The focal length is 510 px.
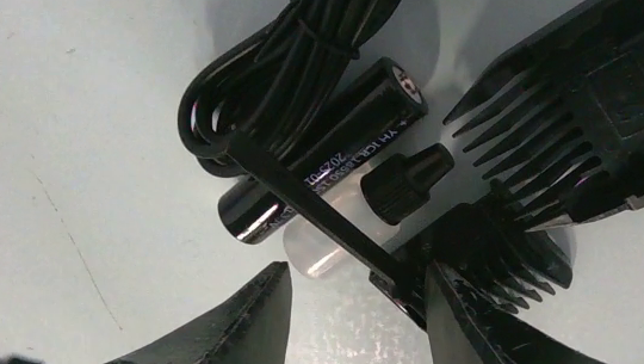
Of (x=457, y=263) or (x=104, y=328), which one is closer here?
(x=457, y=263)

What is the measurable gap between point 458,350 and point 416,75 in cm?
7.3

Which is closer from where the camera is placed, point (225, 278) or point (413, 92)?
point (413, 92)

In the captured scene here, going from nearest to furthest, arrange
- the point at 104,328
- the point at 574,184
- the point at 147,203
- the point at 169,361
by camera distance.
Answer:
the point at 169,361
the point at 574,184
the point at 147,203
the point at 104,328

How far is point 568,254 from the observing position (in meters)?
0.148

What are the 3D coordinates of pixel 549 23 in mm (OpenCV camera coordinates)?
(51, -36, 114)

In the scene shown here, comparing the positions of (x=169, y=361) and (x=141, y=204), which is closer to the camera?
(x=169, y=361)

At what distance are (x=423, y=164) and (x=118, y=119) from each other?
0.313 ft

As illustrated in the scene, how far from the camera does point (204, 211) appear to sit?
0.172 metres

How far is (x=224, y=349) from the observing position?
0.267 ft

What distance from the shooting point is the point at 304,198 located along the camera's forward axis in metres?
0.128

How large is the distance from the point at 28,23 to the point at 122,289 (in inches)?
3.78

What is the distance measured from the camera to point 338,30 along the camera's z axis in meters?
0.116

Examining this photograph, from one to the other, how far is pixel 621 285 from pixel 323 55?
113 millimetres

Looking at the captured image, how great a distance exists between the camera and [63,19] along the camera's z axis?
0.503 feet

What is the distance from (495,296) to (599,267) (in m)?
0.034

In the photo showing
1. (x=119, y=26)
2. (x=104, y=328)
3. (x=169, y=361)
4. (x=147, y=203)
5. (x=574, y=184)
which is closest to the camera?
(x=169, y=361)

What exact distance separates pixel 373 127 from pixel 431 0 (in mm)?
34

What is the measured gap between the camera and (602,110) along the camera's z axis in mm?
113

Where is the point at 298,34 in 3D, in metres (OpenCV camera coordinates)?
(-0.005, -0.033, 0.119)

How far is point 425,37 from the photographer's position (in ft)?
0.429

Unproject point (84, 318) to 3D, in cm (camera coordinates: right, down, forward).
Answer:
(-9.5, 5.5, 21.0)

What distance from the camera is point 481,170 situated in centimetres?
13.7
